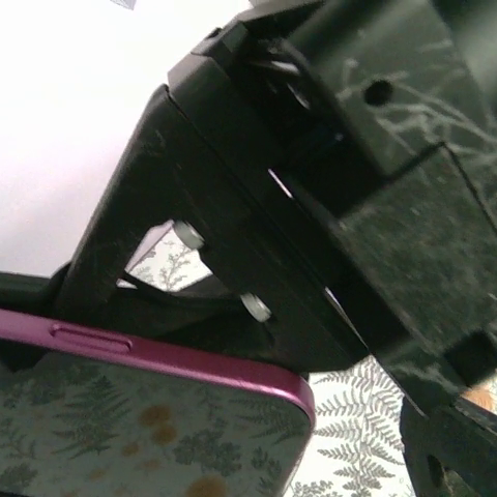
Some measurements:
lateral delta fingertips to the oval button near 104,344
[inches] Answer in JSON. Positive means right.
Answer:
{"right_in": -0.7}
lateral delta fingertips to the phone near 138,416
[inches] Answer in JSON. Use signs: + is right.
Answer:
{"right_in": -0.5}
